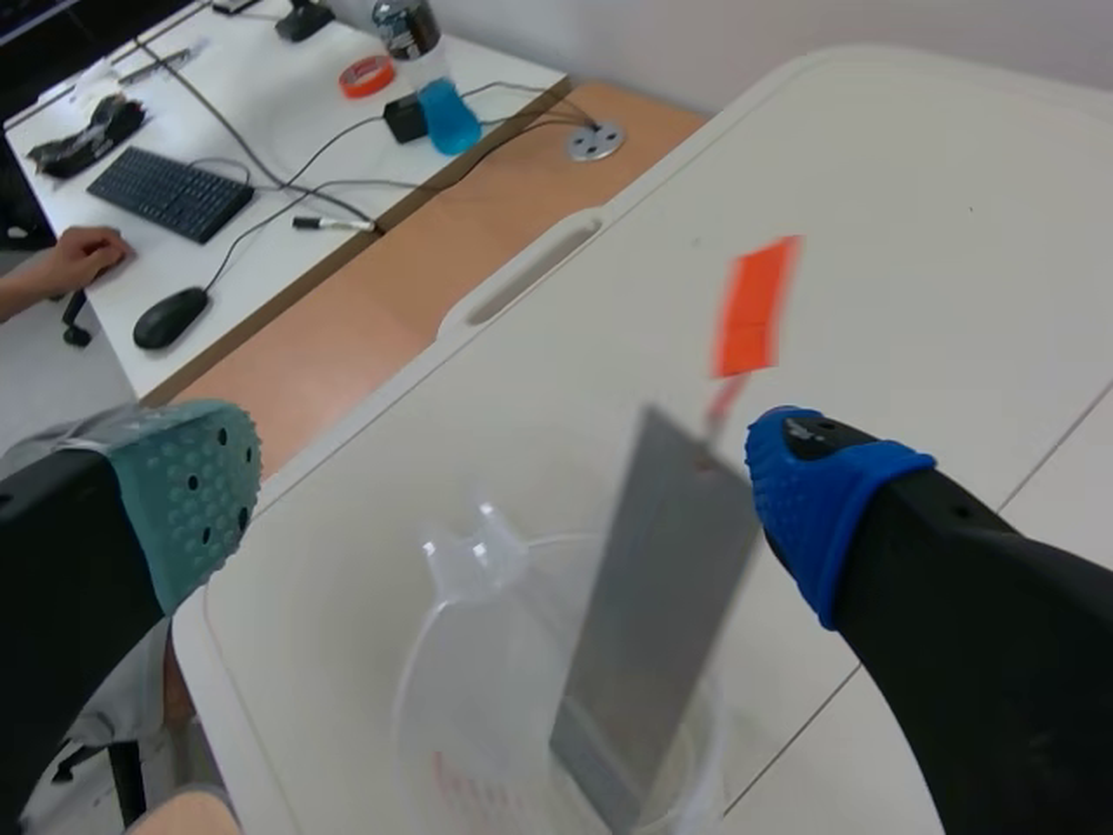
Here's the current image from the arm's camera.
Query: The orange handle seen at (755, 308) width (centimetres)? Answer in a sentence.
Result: A grasp on the orange handle seen at (755, 308) requires a jaw opening of about 3 cm.
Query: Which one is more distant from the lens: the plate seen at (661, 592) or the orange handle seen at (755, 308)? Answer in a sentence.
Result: Of the plate seen at (661, 592) and the orange handle seen at (755, 308), the more remote from the camera is the orange handle.
